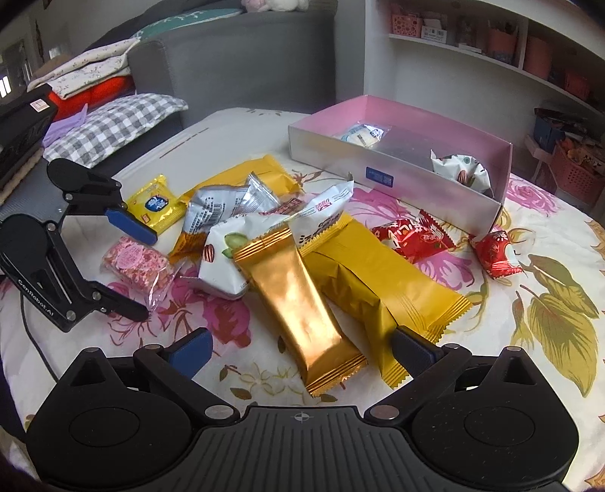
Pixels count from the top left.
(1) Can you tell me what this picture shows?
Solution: Black robot grippers are at a table with a floral cloth, where wrapped snacks and sweets lie in a pile beside an open box, with a grey sofa and shelves behind.
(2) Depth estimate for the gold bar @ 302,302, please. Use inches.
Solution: 6.6
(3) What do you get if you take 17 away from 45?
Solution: Taking 17 away from 45 leaves 28.
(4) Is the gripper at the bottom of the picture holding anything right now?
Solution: No, nothing
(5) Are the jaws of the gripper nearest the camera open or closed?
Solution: The jaws are open.
